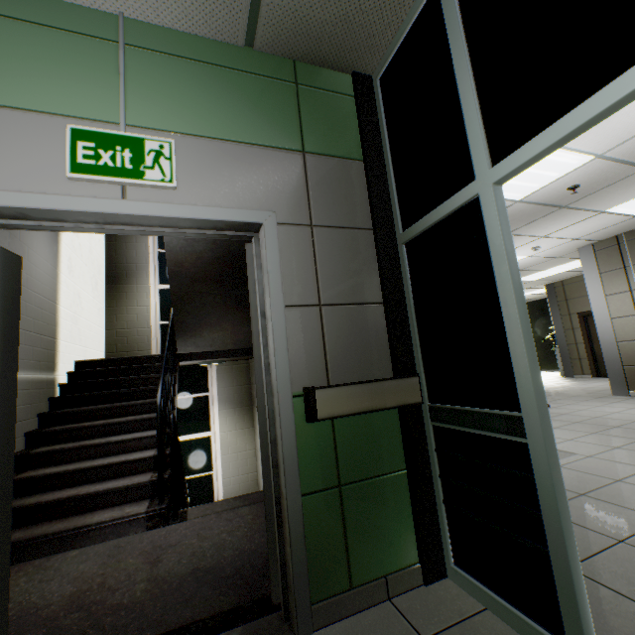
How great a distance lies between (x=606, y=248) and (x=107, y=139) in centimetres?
886

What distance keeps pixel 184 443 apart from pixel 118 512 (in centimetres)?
463

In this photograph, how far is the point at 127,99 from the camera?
1699 millimetres

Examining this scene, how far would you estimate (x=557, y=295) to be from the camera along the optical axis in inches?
432

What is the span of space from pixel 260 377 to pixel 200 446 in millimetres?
6340

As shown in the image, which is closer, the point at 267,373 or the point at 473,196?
the point at 473,196

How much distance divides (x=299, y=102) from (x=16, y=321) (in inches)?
85.2

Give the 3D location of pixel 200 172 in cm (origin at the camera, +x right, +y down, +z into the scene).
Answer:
(-65, -81, 177)

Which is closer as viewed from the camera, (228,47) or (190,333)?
(228,47)

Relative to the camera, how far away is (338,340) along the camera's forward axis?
188 cm

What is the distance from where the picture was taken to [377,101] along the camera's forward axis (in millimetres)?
2260

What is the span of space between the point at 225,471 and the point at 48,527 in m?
4.82

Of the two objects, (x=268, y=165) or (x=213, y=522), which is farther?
(x=213, y=522)

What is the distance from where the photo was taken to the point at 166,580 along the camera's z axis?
2045 mm

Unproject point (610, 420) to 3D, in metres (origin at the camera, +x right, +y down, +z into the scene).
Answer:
(4.43, 1.55, 4.80)

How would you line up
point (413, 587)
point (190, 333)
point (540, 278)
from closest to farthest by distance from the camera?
point (413, 587)
point (190, 333)
point (540, 278)

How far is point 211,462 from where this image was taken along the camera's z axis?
724 cm

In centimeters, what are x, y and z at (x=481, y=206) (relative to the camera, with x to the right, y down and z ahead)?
(77, -52, 149)

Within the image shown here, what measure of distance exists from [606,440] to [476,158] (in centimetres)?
433

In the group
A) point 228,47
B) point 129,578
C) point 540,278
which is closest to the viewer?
point 228,47

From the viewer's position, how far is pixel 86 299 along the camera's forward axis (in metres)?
5.75

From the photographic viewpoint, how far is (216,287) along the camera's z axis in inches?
181

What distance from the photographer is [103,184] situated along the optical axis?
1.58 meters
